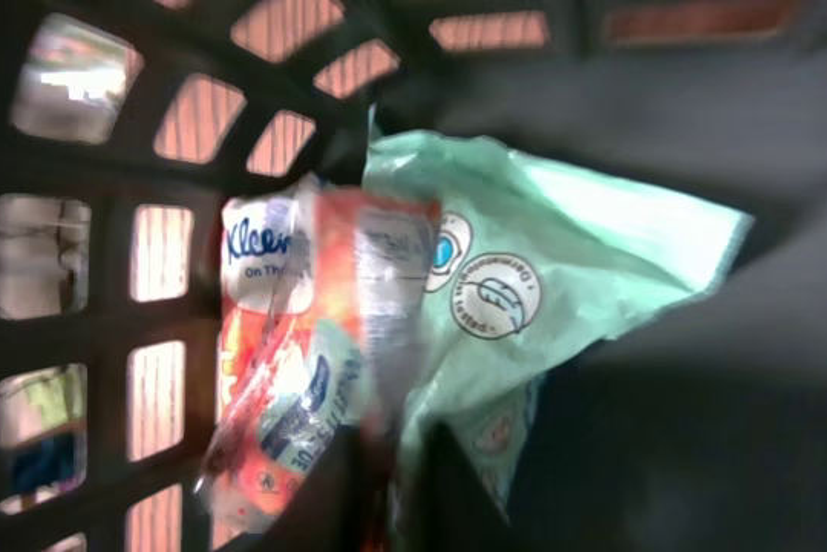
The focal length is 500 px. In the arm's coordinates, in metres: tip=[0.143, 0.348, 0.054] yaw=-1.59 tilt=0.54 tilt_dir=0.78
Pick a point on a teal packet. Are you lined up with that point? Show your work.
Teal packet: pixel (576, 247)
Where the gripper would land: (383, 453)
Offset right in the image ≈ 0.032 m
Offset up in the image ≈ 0.040 m
Image right, in the arm's axes = (cos(yaw), sin(yaw)) = (cos(-1.59), sin(-1.59)) = (-0.019, -1.000)
Image up, in the arm's axes = (-sin(yaw), cos(yaw)) = (1.000, -0.019)
Move = offset right · image right + offset up · image up = 0.032 · (-0.019, -1.000) + 0.040 · (1.000, -0.019) = (0.039, -0.033) m
Goal = tip + move = (0.143, 0.348) + (0.039, -0.033) = (0.182, 0.315) m
Length of the move = √(0.039² + (-0.033)²) = 0.051 m
Lined up (within 0.02 m)? 0.051 ≥ 0.02, so no
